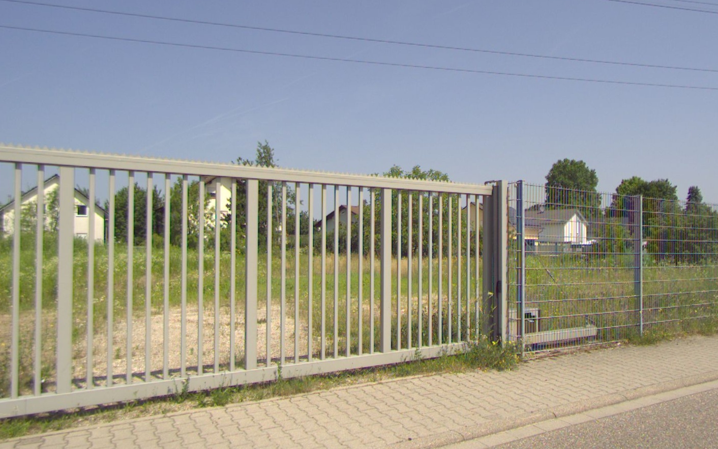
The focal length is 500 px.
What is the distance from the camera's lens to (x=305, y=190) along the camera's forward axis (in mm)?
5066

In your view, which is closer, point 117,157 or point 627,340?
point 117,157

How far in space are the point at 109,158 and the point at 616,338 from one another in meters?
6.58

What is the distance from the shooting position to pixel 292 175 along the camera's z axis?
196 inches

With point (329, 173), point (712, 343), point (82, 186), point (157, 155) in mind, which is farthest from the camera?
point (712, 343)

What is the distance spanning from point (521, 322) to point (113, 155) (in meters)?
5.05

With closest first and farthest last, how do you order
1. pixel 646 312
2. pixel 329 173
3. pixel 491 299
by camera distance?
pixel 329 173
pixel 491 299
pixel 646 312

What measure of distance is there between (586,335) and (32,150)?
22.1ft

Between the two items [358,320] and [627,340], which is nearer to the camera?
[627,340]

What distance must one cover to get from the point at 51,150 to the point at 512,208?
4.73m

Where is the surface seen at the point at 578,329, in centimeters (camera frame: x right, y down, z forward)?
(306, 139, 682)

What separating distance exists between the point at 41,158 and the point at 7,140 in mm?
237

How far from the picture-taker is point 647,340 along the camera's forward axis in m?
6.81

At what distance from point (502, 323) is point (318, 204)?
275 centimetres

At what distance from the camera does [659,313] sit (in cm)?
739

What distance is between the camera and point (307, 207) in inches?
195

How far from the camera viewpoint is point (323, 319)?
8.28 metres

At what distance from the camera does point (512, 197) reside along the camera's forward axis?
608 centimetres

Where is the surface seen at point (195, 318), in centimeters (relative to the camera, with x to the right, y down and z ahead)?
(-305, 170, 949)

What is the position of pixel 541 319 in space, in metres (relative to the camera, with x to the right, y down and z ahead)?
(2.76, 1.38, 7.40)

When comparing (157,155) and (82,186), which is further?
(157,155)

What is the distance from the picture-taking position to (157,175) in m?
4.37

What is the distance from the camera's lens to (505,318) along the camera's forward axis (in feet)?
20.5
